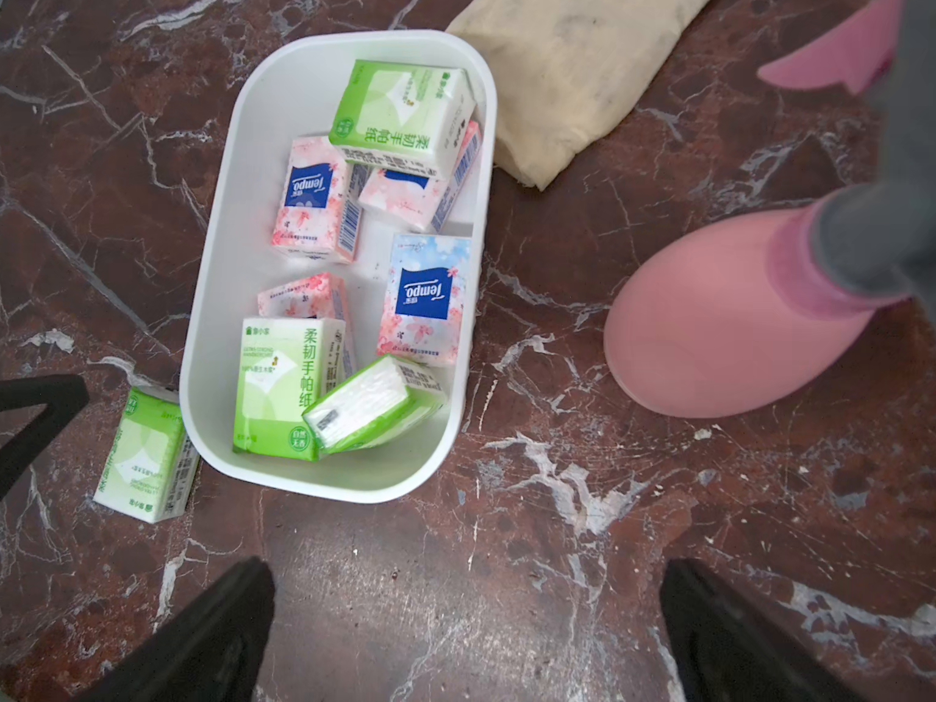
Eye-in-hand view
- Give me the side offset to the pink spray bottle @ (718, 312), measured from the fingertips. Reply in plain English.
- Seen from the wrist camera, the pink spray bottle @ (718, 312) is offset from the fingertips by 8.4 cm right.
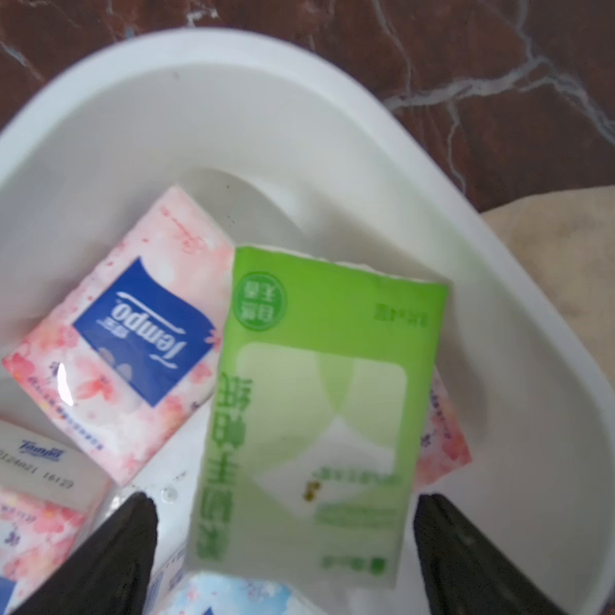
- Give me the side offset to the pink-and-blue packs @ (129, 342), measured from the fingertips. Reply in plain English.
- Seen from the wrist camera, the pink-and-blue packs @ (129, 342) is offset from the fingertips by 4.6 cm left.
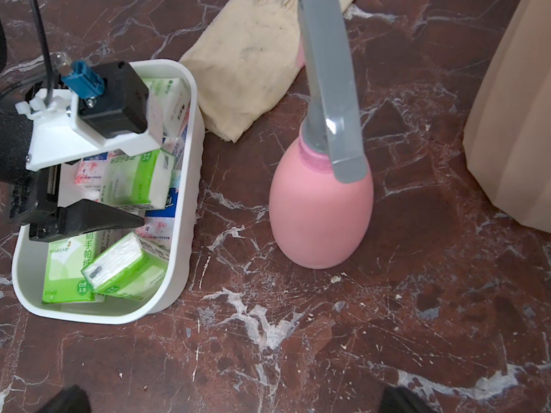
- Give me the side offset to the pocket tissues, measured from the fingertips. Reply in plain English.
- Seen from the wrist camera, the pocket tissues is offset from the fingertips by 9.4 cm left.
